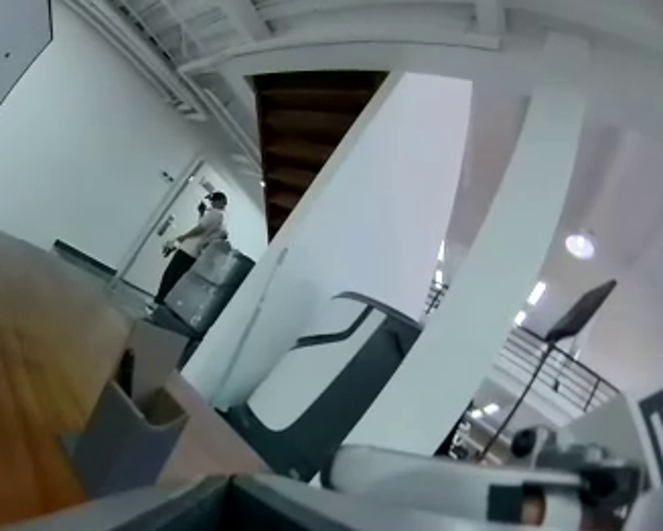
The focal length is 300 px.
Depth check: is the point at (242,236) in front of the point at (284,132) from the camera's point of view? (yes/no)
No
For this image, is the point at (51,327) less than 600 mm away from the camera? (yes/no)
Yes
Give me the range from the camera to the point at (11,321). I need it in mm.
268
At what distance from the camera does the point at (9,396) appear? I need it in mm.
167
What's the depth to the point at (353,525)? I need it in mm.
63
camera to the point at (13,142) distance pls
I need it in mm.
1713
